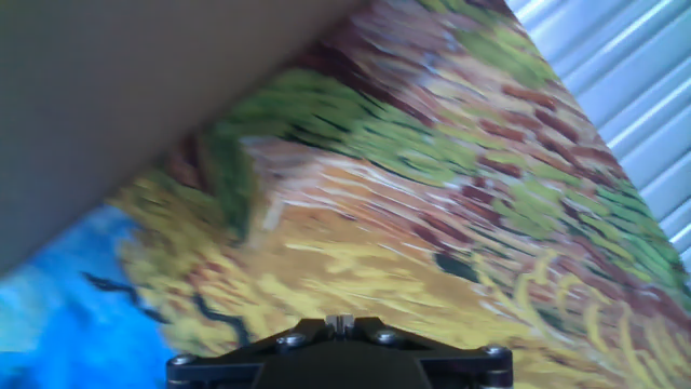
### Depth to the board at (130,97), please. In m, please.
0.370 m

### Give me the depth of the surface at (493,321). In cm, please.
48.3 cm

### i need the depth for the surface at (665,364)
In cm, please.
50.3 cm

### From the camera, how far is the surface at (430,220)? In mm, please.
472 mm

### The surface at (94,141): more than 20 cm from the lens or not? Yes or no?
Yes

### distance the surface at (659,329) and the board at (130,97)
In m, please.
0.541 m

